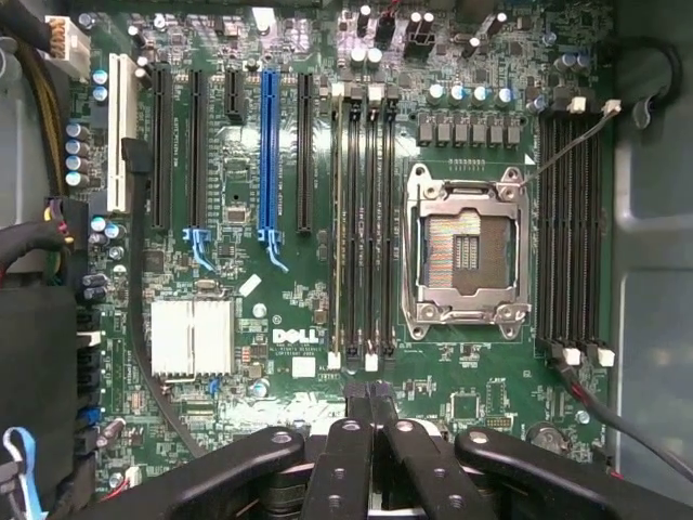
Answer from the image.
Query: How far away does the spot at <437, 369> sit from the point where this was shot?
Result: Approximately 25 cm
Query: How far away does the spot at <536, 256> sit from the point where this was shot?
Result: Approximately 26 cm
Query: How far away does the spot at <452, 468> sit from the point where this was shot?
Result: Approximately 9 cm
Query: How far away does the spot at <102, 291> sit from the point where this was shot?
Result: Approximately 24 cm
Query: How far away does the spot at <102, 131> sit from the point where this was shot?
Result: Approximately 24 cm
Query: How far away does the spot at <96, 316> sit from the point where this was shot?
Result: Approximately 24 cm
